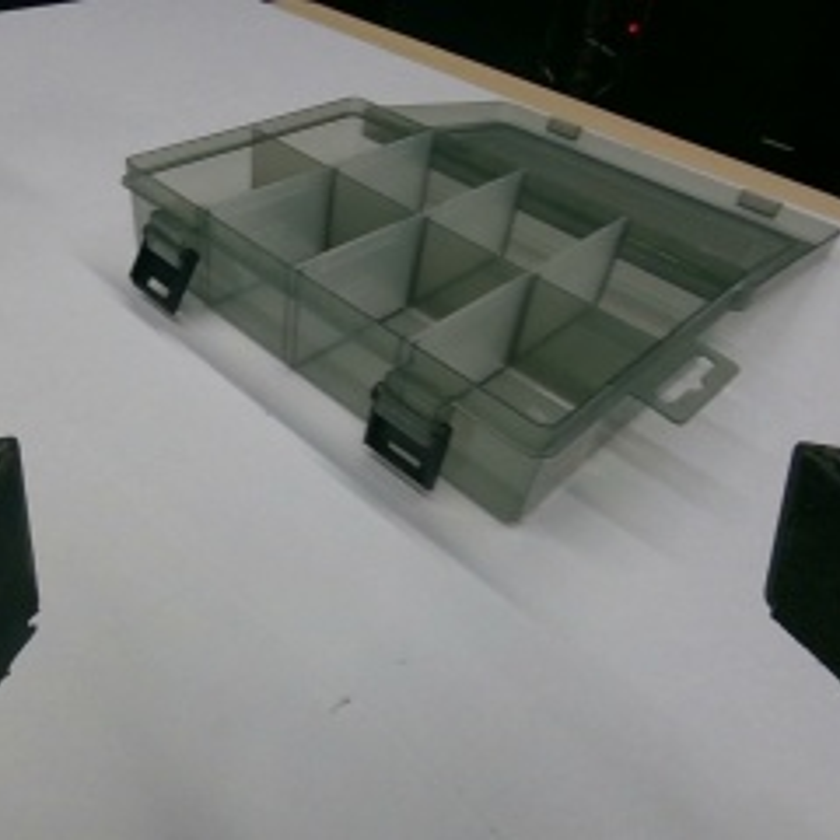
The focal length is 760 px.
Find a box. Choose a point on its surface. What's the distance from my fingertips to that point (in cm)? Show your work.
Where the fingertips would meet: at (394, 463), depth ≈ 11.2 cm
Box: at (481, 267), depth ≈ 26.9 cm
Ahead = object depth − fingertip depth = 26.9 − 11.2 = 15.7 cm
Right of the fingertips ≈ 4.3 cm
Down from the fingertips ≈ -6.0 cm
Distance = √(ahead² + right² + down²) = √(15.7² + 4.3² + (-6.0)²) = 17.3 cm
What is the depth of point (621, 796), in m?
0.168
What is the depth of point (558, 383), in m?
0.265
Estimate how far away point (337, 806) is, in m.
0.161
